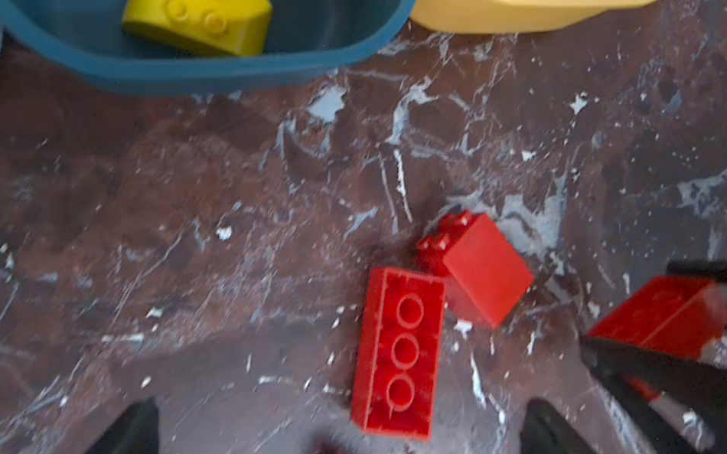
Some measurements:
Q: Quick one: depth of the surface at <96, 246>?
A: The surface at <96, 246> appears at a camera distance of 21.7 cm.
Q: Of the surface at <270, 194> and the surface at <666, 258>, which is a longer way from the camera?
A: Of the two, the surface at <270, 194> and the surface at <666, 258>, the farther is the surface at <666, 258>.
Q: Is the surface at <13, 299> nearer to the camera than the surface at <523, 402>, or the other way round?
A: The nearer to the camera, of the surface at <523, 402> and the surface at <13, 299>, is the surface at <13, 299>.
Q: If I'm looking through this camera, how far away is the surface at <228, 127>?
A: The camera is separated from the surface at <228, 127> by 23.7 cm.
